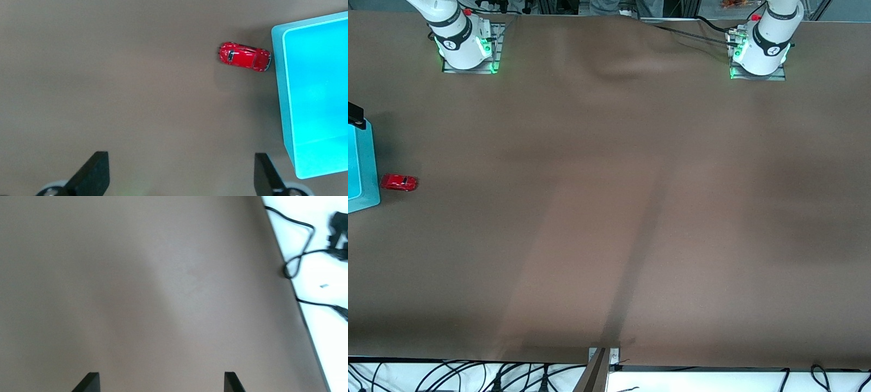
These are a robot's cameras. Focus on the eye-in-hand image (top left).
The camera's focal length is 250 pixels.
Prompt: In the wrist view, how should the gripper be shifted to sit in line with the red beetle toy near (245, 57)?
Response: 10.6 centimetres right, then 4.1 centimetres up.

